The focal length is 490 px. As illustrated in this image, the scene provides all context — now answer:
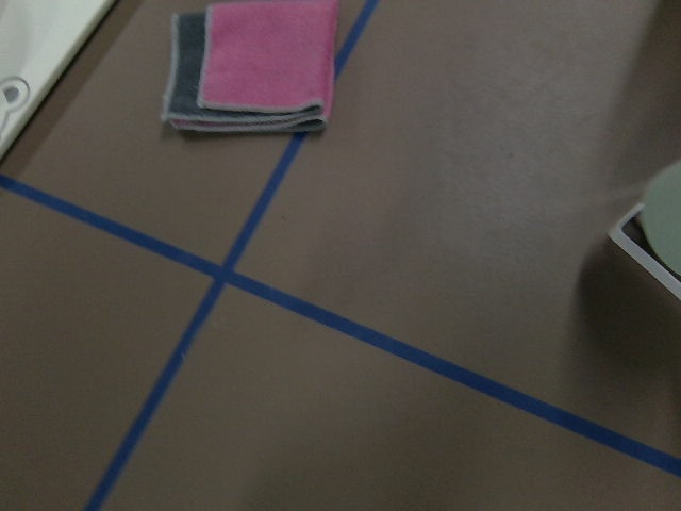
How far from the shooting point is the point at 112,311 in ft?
1.159

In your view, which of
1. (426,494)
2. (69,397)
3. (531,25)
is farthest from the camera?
(531,25)

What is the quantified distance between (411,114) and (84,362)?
301 mm

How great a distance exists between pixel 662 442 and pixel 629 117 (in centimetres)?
23.0

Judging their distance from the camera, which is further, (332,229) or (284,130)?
(284,130)

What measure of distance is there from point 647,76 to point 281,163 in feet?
0.950

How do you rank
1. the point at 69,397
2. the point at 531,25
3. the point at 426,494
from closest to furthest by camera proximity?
the point at 426,494 < the point at 69,397 < the point at 531,25

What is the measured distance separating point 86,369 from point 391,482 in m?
0.223

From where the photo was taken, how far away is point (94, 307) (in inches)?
13.98

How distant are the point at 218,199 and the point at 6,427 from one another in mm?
217

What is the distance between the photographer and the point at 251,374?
337 millimetres

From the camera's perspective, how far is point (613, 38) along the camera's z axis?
38.7cm

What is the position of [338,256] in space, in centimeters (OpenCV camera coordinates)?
(-0.1, 0.2, 35.2)

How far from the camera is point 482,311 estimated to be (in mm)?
337

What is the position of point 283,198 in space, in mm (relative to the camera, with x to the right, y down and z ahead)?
(-43, -41, 365)

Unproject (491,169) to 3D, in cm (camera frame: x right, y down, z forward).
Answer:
(11.1, -6.2, 36.1)

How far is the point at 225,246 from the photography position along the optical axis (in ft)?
1.180

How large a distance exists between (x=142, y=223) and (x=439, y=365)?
24.0 centimetres

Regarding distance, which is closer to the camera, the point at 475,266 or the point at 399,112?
the point at 475,266

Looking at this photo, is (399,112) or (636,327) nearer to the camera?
(636,327)

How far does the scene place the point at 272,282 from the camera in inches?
13.80

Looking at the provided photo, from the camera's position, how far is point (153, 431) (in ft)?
1.096

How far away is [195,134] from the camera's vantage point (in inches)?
15.19
